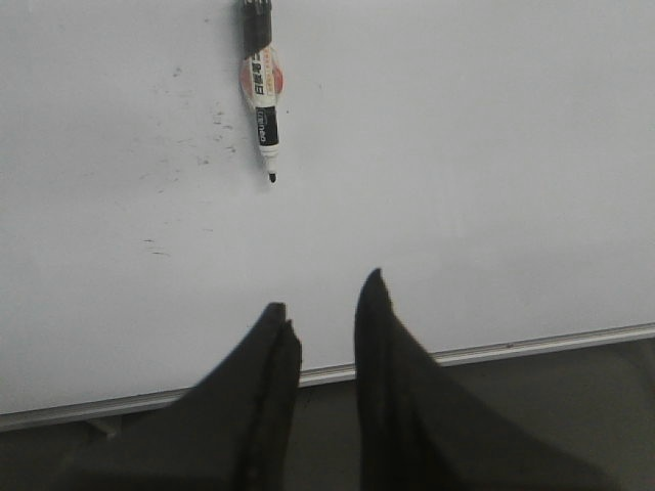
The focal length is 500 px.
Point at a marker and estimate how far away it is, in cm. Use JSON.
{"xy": [260, 71], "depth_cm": 33.8}
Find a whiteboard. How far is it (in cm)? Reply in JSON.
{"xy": [467, 152], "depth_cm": 41.0}
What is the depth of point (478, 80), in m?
0.387
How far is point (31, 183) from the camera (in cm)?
37.4
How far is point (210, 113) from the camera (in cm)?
37.0
